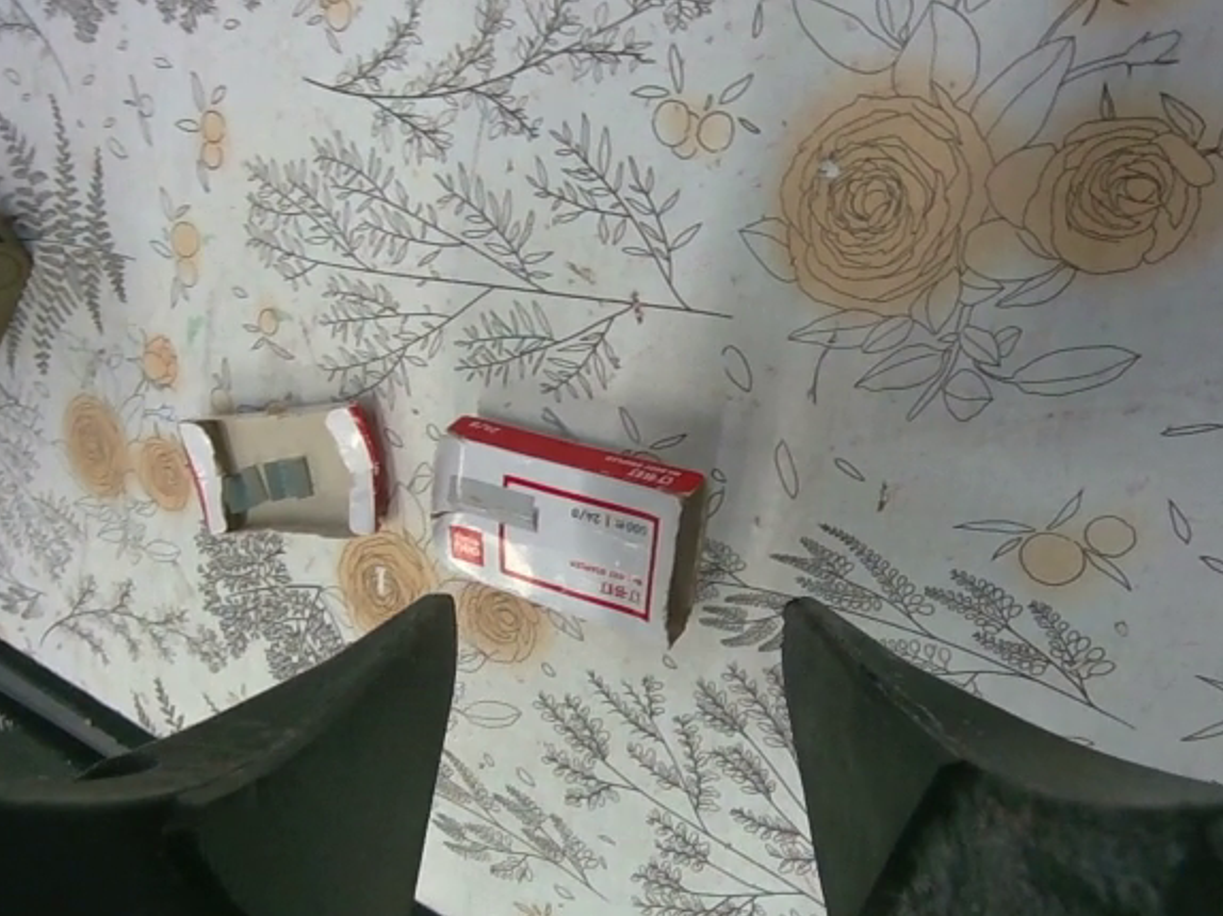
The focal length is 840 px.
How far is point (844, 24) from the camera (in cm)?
15.8
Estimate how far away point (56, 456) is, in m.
0.32
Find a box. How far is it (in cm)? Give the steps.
Location: (582, 529)
Edges: (545, 604), (585, 445)
Span in pixels = √((585 - 545)² + (604 - 445)²) = 164 px
Real span ≈ 4.1 cm
Distance = focal length × real span / span in pixels = 840 × 4.1 / 164 = 21.0 cm
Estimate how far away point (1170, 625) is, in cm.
15.4
